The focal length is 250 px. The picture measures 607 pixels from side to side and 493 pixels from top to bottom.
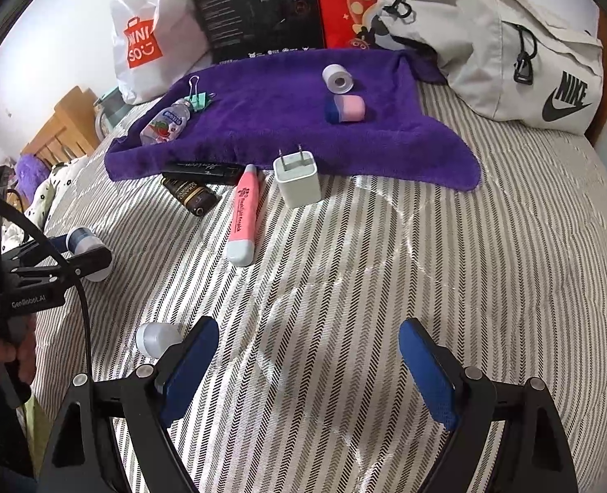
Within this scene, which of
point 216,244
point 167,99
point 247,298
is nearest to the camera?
point 247,298

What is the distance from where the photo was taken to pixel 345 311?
132 mm

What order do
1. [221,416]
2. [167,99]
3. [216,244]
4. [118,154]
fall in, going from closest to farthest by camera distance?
[221,416] → [216,244] → [118,154] → [167,99]

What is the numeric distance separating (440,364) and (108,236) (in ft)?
0.945

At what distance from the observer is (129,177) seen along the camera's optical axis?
0.779 ft

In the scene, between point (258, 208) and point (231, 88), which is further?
point (231, 88)

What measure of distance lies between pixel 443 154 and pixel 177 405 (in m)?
0.197

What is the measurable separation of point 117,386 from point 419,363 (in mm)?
112

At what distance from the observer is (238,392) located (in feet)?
0.384

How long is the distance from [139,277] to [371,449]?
198 millimetres

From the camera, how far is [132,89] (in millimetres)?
349

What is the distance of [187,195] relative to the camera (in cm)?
18.9

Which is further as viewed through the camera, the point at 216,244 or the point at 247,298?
the point at 216,244

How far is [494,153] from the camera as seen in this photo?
17.3 cm

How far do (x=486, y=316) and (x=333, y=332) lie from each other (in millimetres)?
91

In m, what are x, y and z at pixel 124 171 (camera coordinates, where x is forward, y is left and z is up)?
(0.230, 0.208, 0.088)

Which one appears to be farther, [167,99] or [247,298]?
[167,99]

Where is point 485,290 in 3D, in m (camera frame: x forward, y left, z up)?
(0.120, -0.108, -0.026)

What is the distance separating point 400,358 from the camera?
11.3 centimetres

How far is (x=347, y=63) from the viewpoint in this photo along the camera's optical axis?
0.836 feet

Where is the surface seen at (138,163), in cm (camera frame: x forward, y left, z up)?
(21.5, 17.4, 8.8)

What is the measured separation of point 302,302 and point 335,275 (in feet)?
0.081

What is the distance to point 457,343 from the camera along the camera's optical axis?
110 mm
